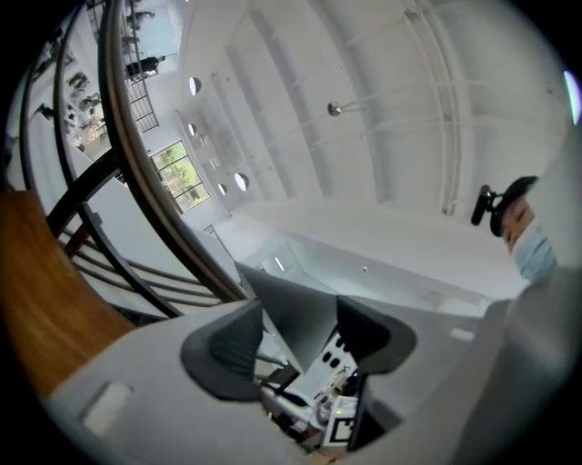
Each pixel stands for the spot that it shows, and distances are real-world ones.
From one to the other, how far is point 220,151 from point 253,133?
6.006ft

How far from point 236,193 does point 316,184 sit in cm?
372.7

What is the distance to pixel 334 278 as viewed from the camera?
378.1 cm

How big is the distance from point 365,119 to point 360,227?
190.1 cm

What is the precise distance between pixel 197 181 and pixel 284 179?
14.424 ft

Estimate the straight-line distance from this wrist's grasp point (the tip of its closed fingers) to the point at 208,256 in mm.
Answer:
367

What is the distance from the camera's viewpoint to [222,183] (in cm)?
528.1

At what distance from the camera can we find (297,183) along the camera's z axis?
4.065 metres

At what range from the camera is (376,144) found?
6.711 feet

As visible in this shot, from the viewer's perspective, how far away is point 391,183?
2.267 m

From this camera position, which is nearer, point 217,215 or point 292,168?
point 292,168

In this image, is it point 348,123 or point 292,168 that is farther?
point 292,168

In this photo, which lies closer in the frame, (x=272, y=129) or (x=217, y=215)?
(x=272, y=129)

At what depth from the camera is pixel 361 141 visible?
2.182m

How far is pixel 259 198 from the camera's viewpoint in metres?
5.534

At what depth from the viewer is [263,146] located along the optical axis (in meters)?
3.797

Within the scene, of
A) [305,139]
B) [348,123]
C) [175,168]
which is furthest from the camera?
[175,168]

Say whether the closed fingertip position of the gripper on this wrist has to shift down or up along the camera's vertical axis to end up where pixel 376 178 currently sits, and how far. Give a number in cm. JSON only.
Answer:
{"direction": "up", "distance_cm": 106.6}

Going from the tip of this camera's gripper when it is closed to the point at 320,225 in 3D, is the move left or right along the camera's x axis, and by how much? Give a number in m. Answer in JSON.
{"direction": "right", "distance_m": 0.456}

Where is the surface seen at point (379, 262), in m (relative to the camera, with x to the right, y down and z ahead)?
(1.010, 0.374, 1.516)

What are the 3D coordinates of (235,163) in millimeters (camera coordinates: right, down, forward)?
(-2299, -2565, 4658)

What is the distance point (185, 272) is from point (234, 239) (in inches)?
98.96

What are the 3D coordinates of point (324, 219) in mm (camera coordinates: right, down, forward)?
(565, -252, 2798)

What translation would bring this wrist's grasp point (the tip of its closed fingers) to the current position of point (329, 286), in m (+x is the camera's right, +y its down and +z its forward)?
(0.907, 1.487, 3.528)

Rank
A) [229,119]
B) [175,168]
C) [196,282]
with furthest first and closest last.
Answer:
[175,168] → [229,119] → [196,282]

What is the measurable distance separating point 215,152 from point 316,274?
5.895m

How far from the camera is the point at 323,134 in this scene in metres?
2.655
